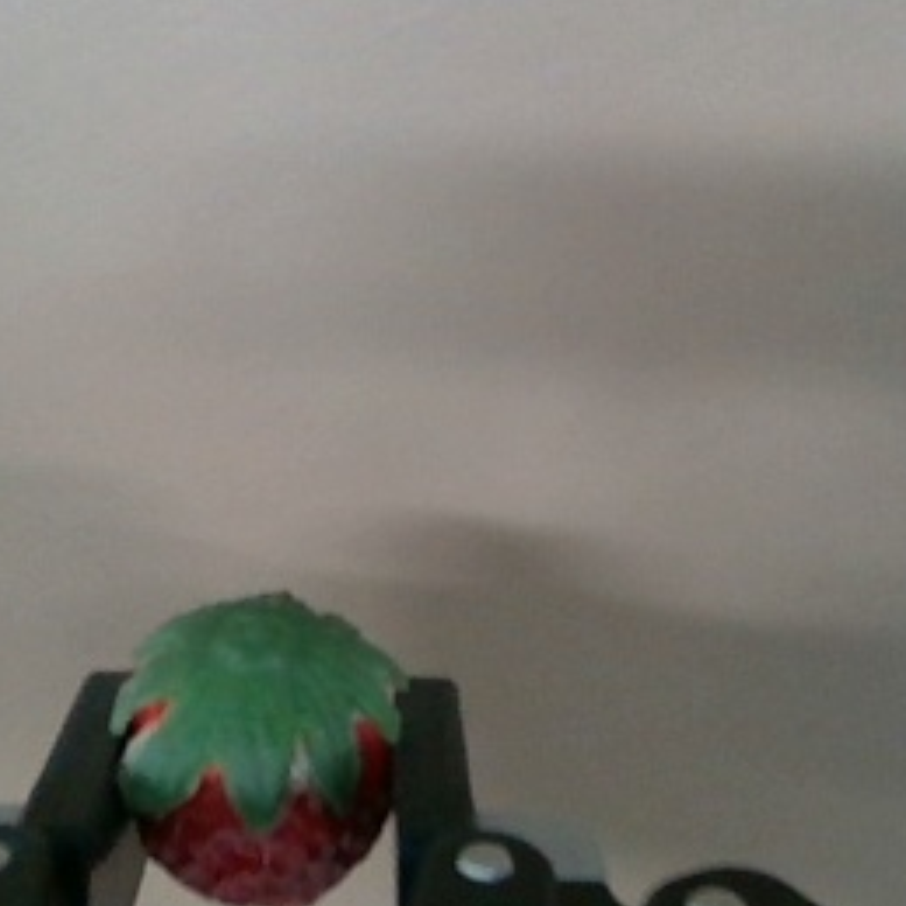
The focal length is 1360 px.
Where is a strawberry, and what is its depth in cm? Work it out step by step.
Position in the image: (253, 722)
Endpoints: (236, 903), (269, 597)
Span in the image = sqrt((269 - 236)^2 + (903 - 597)^2) = 308 px
Real span: about 3.0 cm
Depth = focal length * real span / span in the image = 1360 * 3.0 / 308 = 13.2 cm
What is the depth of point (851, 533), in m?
0.197
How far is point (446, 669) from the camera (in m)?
0.211
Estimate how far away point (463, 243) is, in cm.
19.7
